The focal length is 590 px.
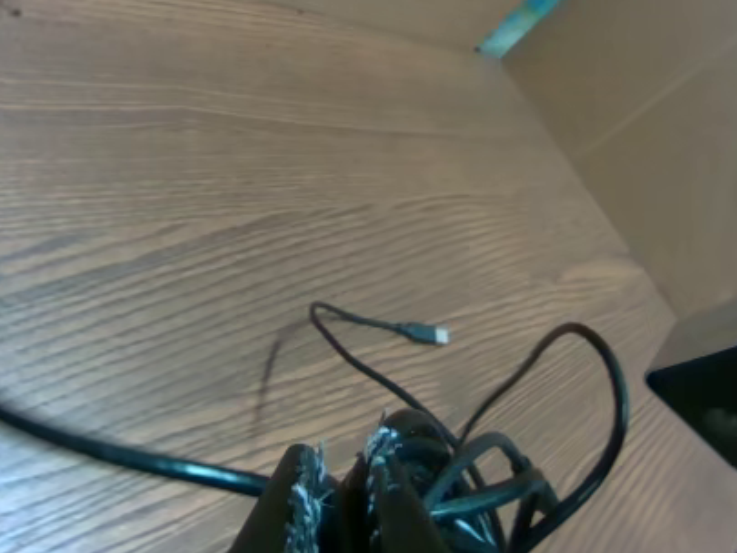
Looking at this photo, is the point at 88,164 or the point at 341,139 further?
the point at 341,139

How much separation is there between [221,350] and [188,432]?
57 mm

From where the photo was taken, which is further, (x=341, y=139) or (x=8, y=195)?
(x=341, y=139)

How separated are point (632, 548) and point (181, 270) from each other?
445 mm

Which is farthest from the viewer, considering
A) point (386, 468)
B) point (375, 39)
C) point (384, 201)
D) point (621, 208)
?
point (621, 208)

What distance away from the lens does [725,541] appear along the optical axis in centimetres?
61.6

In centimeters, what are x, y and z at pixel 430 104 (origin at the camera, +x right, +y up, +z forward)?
(7.4, 20.9, 71.9)

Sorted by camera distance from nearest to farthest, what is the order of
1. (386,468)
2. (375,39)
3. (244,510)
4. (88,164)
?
(386,468) < (244,510) < (88,164) < (375,39)

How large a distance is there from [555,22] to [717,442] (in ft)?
2.914

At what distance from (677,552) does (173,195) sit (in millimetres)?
545

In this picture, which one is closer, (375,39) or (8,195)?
(8,195)

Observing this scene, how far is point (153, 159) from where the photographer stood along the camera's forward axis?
407 mm

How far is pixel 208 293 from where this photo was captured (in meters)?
0.379

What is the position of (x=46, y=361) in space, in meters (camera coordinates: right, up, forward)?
(-0.165, -0.043, 0.296)

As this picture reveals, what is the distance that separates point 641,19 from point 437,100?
340 mm

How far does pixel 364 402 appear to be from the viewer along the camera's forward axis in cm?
41.4

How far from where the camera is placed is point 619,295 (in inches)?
30.52

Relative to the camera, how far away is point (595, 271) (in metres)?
0.765

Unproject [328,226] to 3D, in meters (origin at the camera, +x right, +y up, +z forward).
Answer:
(-0.033, 0.041, 0.486)

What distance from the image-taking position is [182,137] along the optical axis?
1.432ft

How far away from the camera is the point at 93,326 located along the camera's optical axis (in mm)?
321

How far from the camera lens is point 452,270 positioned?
56.7 centimetres

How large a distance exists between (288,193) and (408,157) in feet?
0.626
